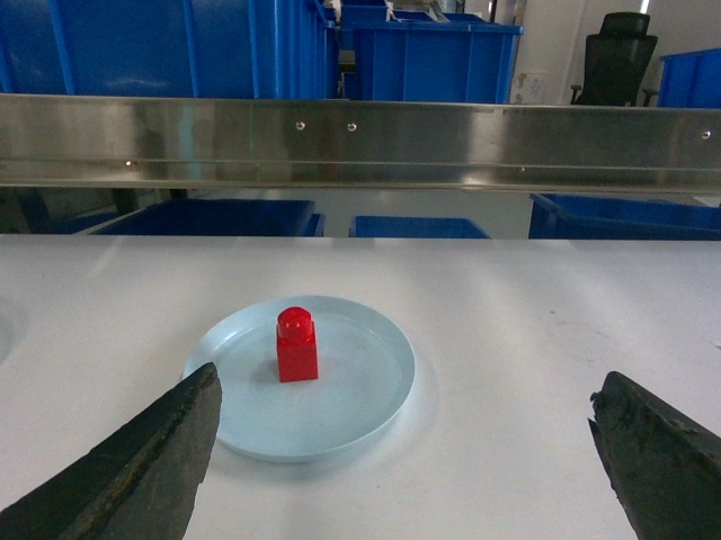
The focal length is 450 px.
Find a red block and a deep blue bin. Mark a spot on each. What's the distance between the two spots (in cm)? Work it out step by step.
Red block: pixel (296, 348), depth ~ 34.7 cm
Deep blue bin: pixel (559, 216), depth ~ 88.1 cm
Offset across the image ~ 46.3 cm
Depth offset = 88.1 - 34.7 = 53.4 cm
Total distance = sqrt(offset across the image**2 + depth offset**2) = sqrt(46.3**2 + 53.4**2) = 70.7 cm
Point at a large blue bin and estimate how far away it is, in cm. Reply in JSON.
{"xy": [272, 50], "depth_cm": 47.1}
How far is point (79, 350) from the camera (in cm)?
39.4
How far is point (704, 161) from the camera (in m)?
0.538
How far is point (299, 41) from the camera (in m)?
0.560
